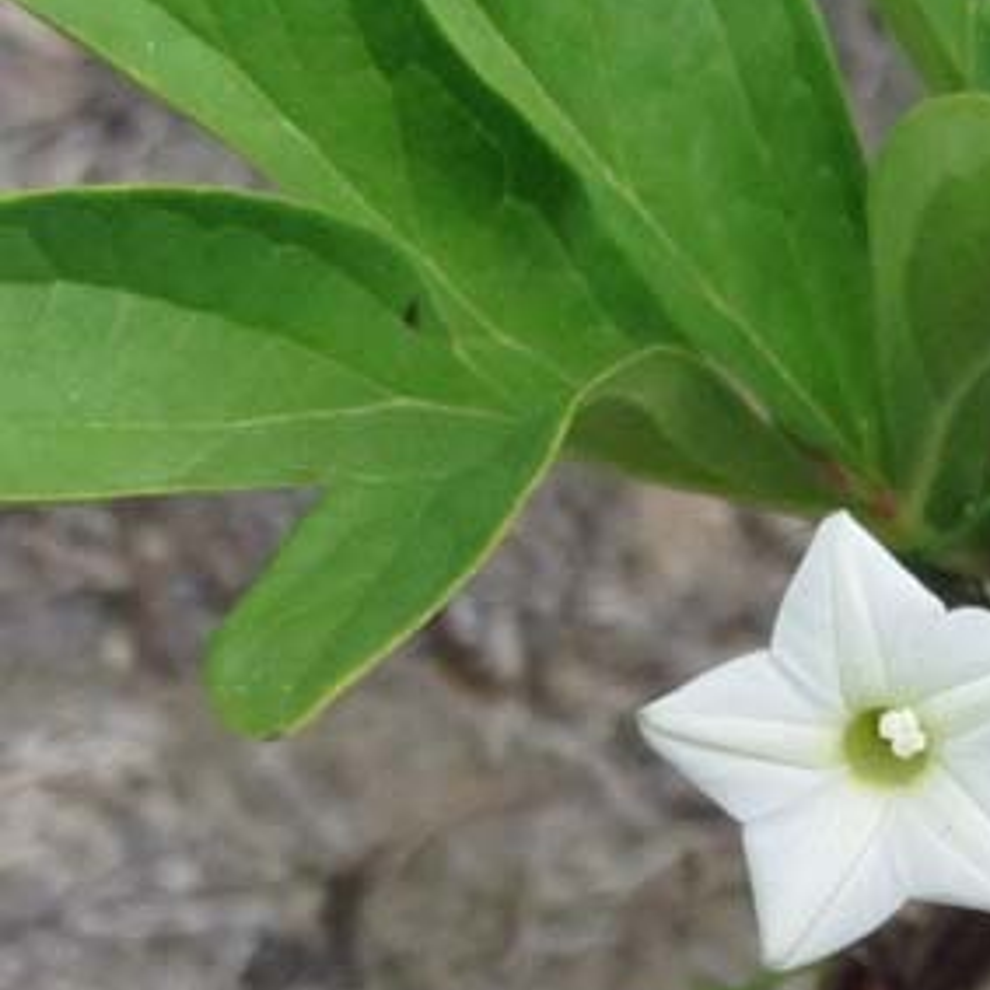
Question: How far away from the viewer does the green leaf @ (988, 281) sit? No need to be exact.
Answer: 11 in.

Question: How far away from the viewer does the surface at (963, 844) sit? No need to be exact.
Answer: 10 in.

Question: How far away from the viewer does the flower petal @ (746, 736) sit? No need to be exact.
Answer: 10 in.

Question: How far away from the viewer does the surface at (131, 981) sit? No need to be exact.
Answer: 17 in.

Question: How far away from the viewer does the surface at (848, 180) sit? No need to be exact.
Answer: 11 in.

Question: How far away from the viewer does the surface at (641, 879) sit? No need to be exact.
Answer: 18 in.

